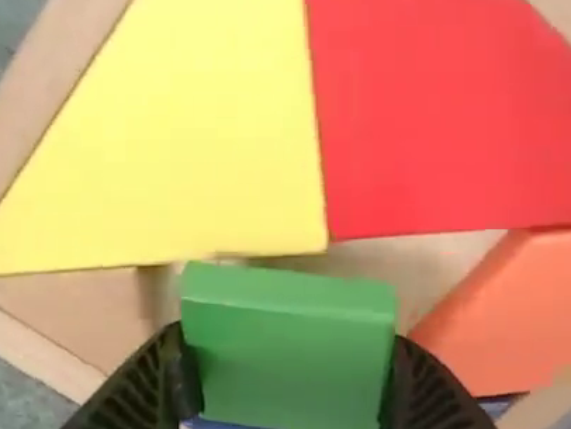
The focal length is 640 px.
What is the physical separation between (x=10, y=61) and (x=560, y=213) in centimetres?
10.3

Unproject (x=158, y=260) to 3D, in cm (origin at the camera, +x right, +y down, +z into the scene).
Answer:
(-2.5, 0.9, 12.6)

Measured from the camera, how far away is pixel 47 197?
0.120 metres

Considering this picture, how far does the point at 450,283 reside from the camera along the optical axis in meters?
0.131

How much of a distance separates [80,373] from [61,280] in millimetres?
24

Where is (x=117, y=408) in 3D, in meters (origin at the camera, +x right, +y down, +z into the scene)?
(-0.026, 0.030, 0.098)

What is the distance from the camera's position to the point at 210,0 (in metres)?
0.104

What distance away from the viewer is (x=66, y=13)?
106 millimetres

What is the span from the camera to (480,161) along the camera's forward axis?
11.4 cm

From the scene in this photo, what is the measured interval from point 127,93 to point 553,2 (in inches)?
2.81

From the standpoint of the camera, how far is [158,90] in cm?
11.1

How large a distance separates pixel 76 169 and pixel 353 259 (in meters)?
0.055

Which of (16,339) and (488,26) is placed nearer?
(488,26)

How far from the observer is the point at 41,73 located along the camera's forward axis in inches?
4.34

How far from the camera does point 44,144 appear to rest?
0.116 metres

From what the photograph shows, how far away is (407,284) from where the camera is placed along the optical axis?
0.429ft

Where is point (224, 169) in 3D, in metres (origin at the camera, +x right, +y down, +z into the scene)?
(-0.011, -0.008, 0.117)

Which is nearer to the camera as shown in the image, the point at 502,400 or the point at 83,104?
the point at 83,104

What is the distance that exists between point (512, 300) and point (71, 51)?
9.4 cm

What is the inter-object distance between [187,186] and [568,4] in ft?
0.233

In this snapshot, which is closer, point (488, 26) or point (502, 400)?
point (488, 26)
